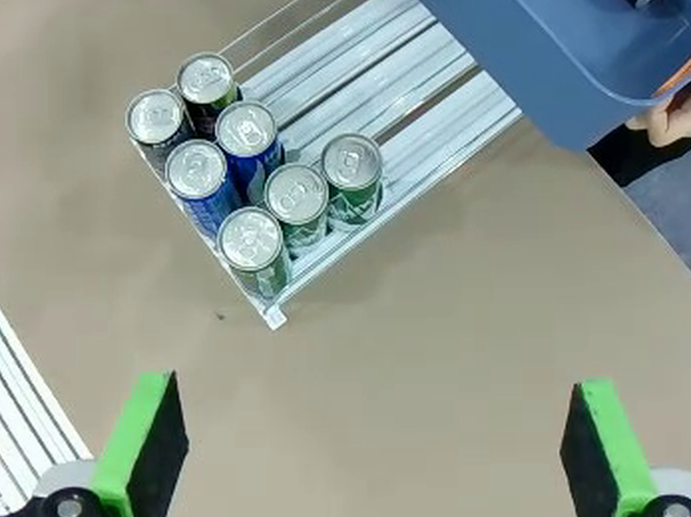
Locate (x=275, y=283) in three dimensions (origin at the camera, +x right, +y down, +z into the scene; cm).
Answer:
(-6.2, 2.3, 63.7)

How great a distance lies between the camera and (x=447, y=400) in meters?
0.677

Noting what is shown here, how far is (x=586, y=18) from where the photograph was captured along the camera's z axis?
514 mm

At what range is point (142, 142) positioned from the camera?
607mm

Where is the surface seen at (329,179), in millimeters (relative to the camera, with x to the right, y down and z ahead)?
(-13, -64, 583)

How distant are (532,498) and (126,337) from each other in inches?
16.81

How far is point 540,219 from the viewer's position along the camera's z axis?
719 millimetres

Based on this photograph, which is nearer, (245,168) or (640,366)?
(245,168)

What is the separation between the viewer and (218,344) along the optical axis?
0.688 metres

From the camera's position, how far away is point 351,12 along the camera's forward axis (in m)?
0.767

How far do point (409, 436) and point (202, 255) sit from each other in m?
0.269

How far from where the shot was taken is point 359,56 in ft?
2.472

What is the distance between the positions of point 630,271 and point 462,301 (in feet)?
0.600

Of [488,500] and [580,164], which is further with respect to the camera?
[580,164]

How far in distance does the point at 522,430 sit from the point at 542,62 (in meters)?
0.378

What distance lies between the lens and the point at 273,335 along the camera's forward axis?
2.264 feet

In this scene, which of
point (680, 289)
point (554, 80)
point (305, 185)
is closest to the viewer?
point (554, 80)

